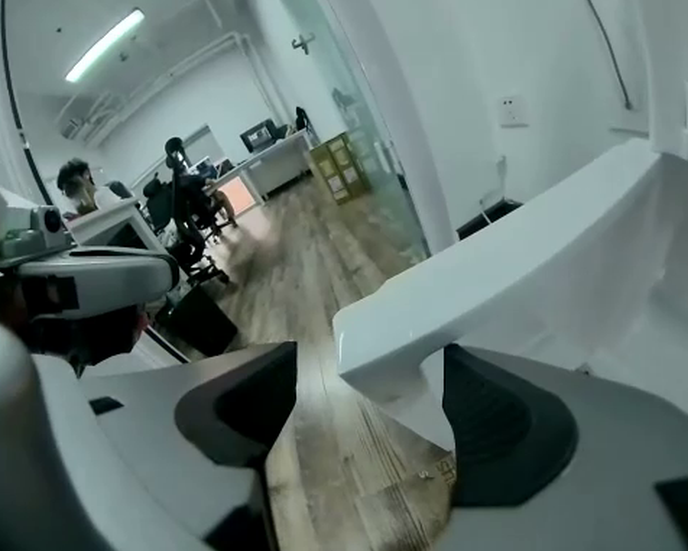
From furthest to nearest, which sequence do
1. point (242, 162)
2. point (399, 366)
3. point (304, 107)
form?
point (242, 162) > point (304, 107) > point (399, 366)

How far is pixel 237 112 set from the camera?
2.90 meters

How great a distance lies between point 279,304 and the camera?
984mm

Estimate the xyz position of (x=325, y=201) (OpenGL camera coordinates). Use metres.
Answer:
(-0.164, 0.636, -1.828)

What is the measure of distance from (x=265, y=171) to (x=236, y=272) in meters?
2.66

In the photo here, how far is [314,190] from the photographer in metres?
2.42

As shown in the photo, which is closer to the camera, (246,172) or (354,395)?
(354,395)

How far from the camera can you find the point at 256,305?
1072 mm

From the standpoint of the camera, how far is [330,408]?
52.8cm

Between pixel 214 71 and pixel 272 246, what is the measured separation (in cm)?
360.9

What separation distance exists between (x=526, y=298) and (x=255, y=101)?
430.4 cm

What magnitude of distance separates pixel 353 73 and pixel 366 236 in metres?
0.72

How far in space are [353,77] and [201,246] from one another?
4.859 feet

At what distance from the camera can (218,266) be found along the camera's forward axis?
195.5 cm

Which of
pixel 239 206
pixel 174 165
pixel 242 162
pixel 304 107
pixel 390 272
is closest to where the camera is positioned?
pixel 390 272

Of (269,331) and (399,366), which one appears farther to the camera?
(269,331)

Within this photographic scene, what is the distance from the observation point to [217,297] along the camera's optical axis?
55.78 inches

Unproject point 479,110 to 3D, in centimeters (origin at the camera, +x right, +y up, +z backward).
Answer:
(34.6, 41.5, -40.1)

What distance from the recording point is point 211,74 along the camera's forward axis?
2453 mm

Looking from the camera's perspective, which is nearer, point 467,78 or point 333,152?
point 467,78

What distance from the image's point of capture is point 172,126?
2.79 metres

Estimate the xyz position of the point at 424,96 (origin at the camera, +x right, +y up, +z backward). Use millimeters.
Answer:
(178, 403, -374)

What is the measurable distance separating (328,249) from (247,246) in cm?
115.1
